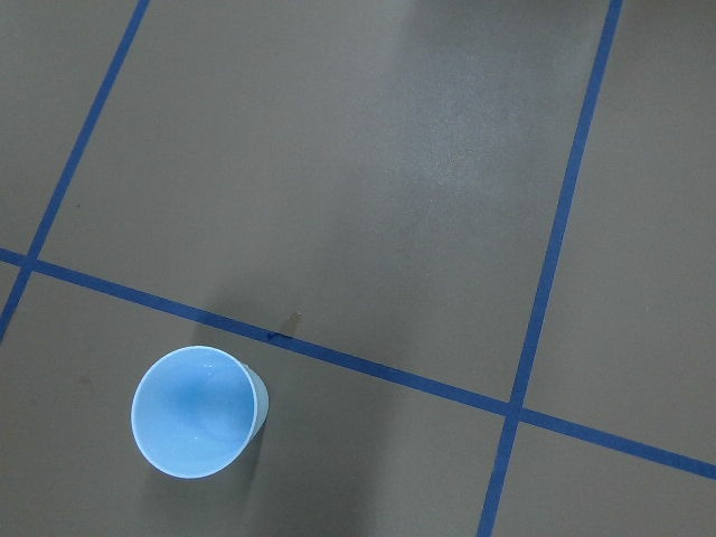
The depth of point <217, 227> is 414 millimeters.
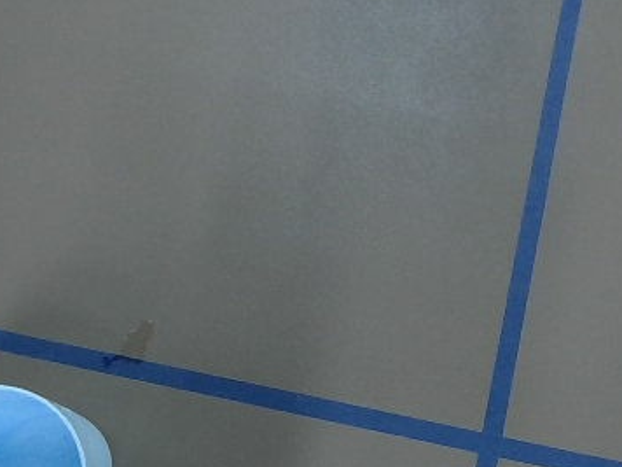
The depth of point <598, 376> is 387 millimeters.
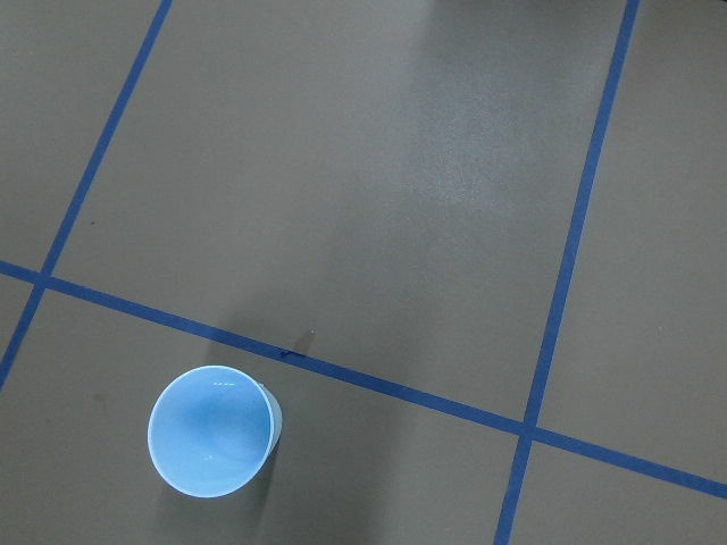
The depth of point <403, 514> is 374 millimeters.
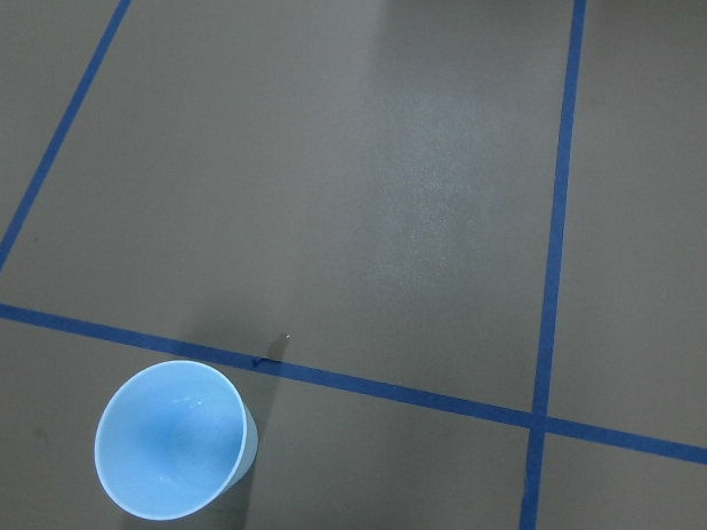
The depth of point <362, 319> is 364 millimeters.
